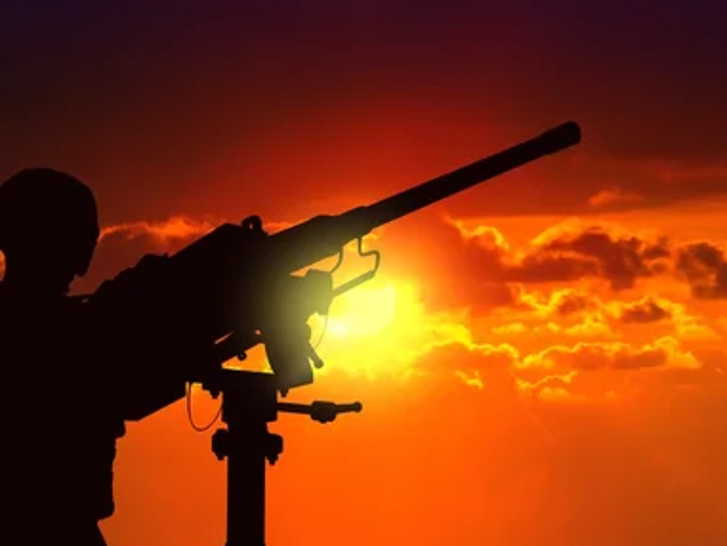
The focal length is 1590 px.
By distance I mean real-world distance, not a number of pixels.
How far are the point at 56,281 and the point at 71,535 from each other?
115 centimetres

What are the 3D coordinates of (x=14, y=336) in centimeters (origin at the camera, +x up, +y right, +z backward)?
(-28, -152, -689)

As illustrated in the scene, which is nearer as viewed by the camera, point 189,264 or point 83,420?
point 83,420

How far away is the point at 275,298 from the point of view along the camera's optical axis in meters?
12.8

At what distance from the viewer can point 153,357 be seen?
12.1 metres

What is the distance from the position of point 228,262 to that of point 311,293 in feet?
2.76

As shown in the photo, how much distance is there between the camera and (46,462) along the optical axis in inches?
270

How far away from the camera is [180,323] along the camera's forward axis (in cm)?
1200

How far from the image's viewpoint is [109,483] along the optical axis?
7010mm

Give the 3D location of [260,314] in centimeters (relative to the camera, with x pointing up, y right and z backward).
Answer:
(-33, -83, -1279)

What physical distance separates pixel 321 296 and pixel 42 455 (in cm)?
627

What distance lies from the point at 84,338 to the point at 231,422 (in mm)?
6037

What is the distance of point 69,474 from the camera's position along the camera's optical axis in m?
6.90

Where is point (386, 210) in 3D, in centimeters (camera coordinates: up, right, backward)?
(52, 19, -1330)

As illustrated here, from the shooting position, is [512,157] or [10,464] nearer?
[10,464]

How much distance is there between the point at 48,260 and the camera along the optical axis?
7112 millimetres

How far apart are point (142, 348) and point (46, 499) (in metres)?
5.09

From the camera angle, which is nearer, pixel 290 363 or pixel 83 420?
pixel 83 420

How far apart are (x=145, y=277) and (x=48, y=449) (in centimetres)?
480

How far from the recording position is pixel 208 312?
40.3 ft

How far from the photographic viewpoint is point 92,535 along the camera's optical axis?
6.91m
